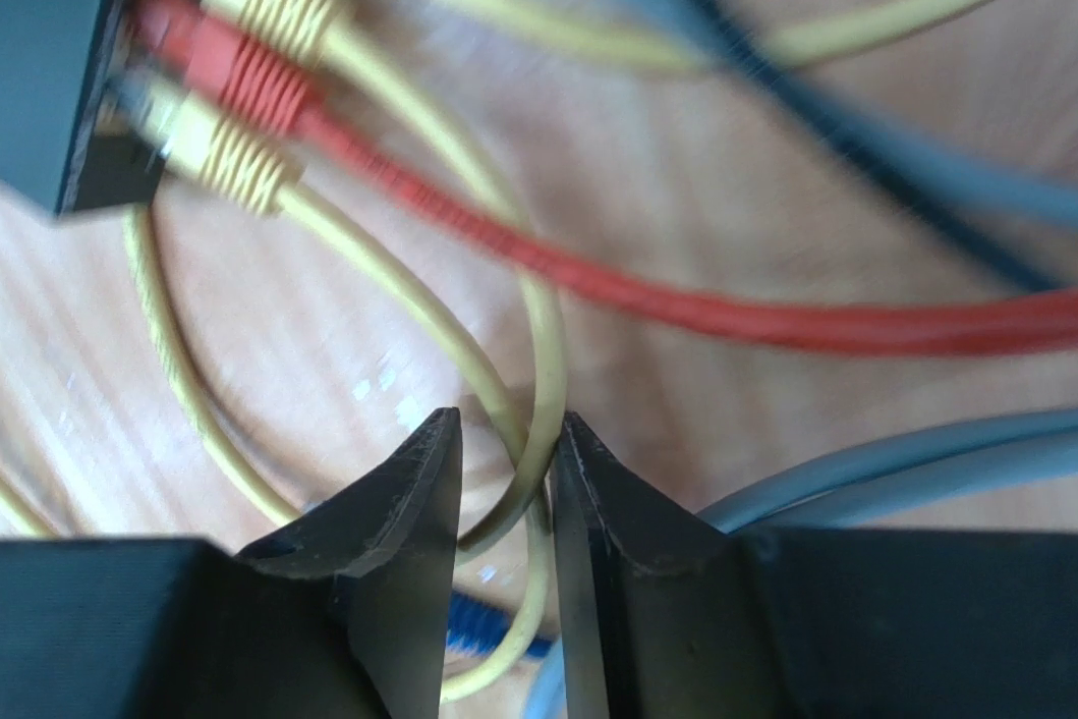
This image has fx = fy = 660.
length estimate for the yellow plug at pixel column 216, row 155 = 37mm
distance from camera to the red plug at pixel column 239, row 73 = 118mm
